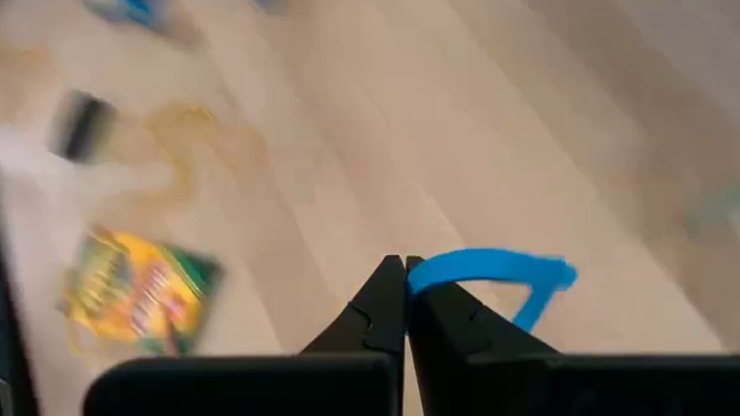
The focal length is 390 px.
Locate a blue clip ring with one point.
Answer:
(493,276)

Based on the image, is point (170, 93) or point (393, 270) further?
point (170, 93)

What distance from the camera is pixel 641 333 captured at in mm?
230

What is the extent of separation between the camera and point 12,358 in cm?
29.8

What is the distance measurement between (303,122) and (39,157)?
0.818 ft

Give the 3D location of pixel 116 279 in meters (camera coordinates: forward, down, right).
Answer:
(0.291, 0.054, -0.189)

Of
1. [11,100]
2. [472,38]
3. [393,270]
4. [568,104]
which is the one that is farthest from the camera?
[11,100]

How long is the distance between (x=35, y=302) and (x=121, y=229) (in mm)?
91

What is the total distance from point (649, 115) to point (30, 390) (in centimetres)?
48.4

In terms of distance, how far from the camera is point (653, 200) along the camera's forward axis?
24.7 centimetres

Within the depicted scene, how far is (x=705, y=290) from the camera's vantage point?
22.9cm

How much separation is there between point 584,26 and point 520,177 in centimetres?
12.6

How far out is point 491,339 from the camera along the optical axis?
0.205 feet

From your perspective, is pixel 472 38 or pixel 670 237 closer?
pixel 670 237

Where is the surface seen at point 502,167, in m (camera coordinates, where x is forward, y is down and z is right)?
(0.270, -0.028, 0.091)

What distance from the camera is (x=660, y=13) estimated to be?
0.276 metres

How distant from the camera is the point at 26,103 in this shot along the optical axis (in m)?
0.370

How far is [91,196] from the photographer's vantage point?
0.328m
